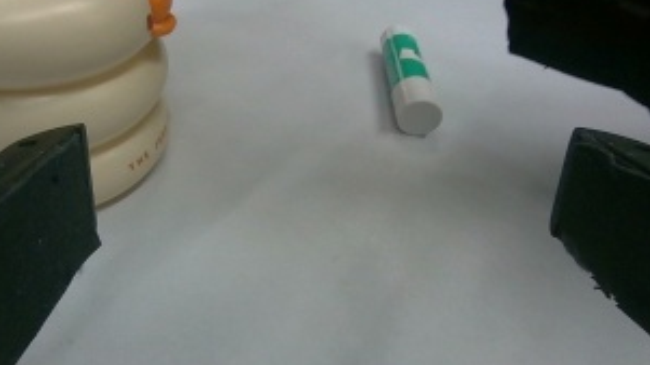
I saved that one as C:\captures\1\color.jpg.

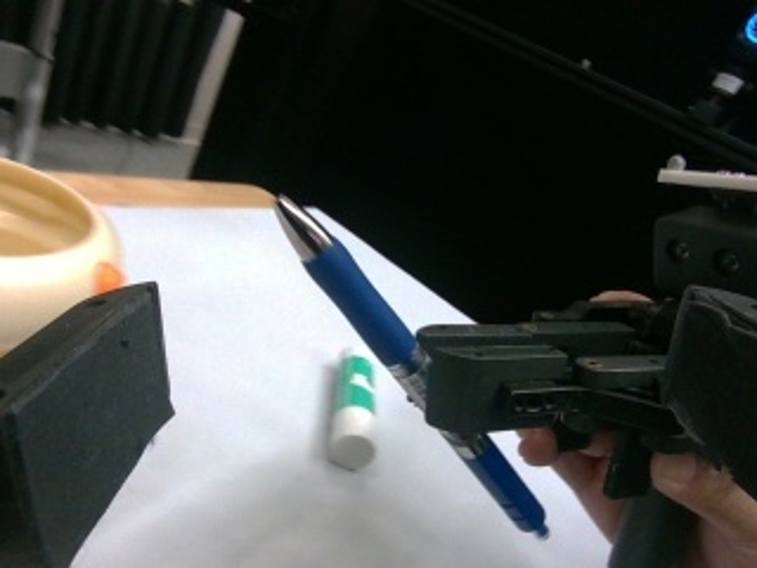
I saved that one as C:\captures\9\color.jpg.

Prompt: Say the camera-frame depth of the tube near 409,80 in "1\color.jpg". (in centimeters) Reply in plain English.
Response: I'd estimate 28.0 centimetres.

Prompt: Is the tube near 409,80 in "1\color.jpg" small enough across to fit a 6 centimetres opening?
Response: yep

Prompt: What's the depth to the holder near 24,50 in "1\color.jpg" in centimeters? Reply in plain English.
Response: Close to 14.5 centimetres.

